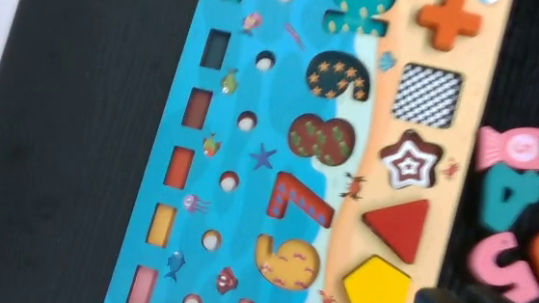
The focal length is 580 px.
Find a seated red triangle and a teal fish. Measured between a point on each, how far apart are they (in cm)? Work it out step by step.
Seated red triangle: at (396, 224), depth ≈ 31.7 cm
Teal fish: at (229, 82), depth ≈ 35.5 cm
Offset in the image plane ≈ 12.3 cm
Depth offset = 35.5 - 31.7 = 3.8 cm
Distance = √(offset in the image plane² + depth offset²) = √(12.3² + 3.8²) = 12.9 cm
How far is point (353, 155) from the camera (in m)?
0.332
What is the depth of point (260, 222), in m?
0.337
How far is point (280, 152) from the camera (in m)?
0.341
